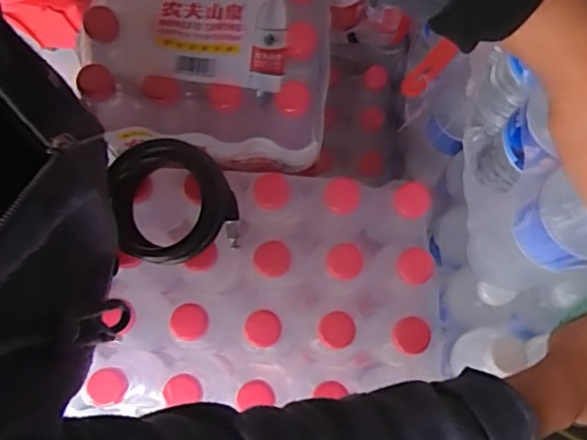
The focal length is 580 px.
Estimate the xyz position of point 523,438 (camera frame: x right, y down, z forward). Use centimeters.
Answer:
(14.9, 14.2, 37.6)

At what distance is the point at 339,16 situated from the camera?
71.9cm

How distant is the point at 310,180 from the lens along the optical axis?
570 mm

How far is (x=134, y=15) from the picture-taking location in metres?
0.56

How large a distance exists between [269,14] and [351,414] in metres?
0.38

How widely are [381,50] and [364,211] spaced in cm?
42.6

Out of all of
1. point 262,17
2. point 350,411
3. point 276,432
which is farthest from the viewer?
point 262,17

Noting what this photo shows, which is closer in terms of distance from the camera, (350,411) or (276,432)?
(276,432)

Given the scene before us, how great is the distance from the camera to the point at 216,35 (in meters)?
0.54

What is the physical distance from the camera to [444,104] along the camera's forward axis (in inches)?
23.02

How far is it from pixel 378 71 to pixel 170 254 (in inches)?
17.55

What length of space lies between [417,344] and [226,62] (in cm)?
30.4

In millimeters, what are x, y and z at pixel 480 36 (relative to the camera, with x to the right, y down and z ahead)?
(89, -88, 278)

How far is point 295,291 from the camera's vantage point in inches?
22.93

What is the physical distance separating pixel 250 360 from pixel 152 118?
10.25 inches

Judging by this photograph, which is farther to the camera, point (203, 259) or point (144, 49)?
point (144, 49)

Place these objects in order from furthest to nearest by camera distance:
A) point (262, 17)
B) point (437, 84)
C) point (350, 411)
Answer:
1. point (437, 84)
2. point (262, 17)
3. point (350, 411)

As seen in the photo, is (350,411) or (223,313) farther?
(223,313)

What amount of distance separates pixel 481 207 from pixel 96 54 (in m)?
0.40

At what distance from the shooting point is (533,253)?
14.97 inches

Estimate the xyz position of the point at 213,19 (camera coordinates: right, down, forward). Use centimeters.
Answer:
(-7.5, -18.9, 54.6)

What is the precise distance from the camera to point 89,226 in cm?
32.1

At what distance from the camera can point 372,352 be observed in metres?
0.56
